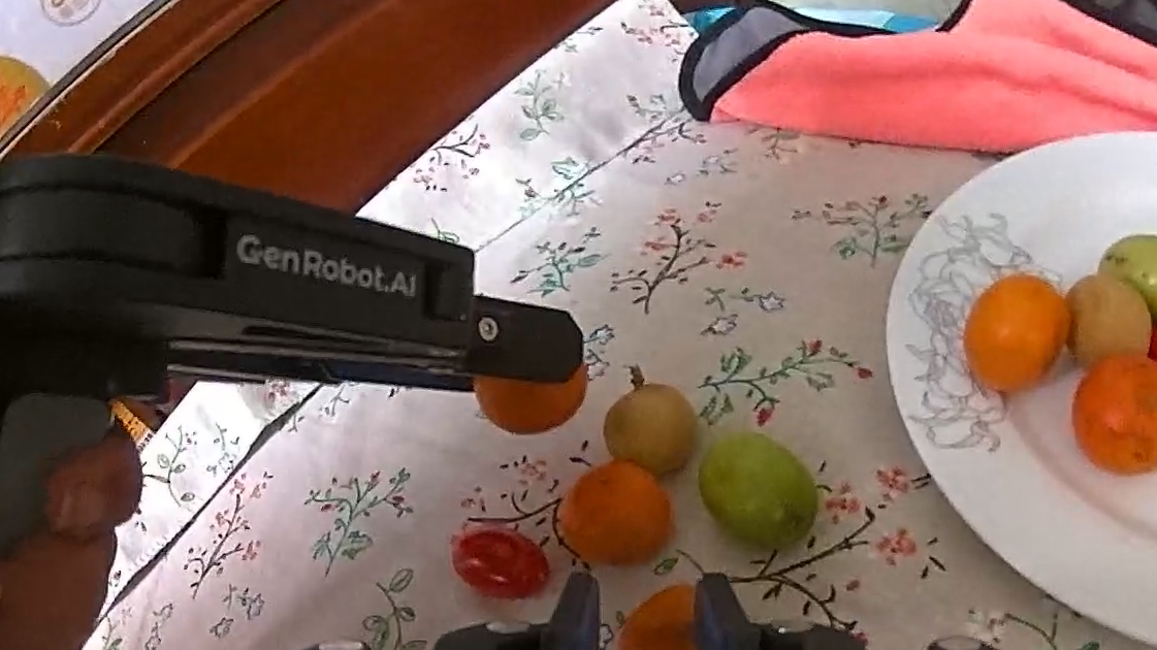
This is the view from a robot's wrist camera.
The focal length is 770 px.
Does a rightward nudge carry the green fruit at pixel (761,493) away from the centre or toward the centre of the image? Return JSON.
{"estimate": "away from the centre"}
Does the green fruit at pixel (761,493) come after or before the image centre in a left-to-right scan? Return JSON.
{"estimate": "after"}
